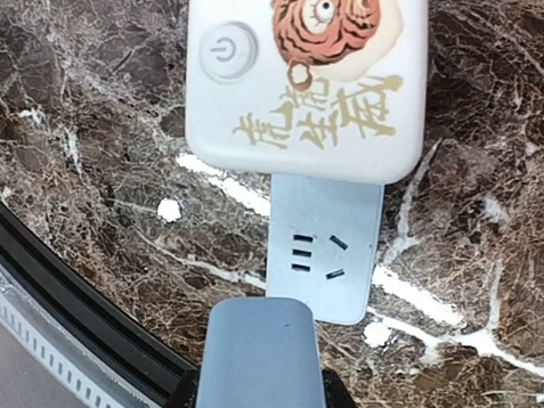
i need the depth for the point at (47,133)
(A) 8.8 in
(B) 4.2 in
(A)
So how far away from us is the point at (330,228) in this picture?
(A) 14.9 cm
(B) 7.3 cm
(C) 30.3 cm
(A)
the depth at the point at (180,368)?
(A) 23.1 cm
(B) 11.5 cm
(A)
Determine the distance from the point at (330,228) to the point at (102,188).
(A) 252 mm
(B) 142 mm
(B)
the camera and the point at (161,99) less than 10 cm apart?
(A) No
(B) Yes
(A)
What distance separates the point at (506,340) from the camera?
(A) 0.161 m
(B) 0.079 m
(A)
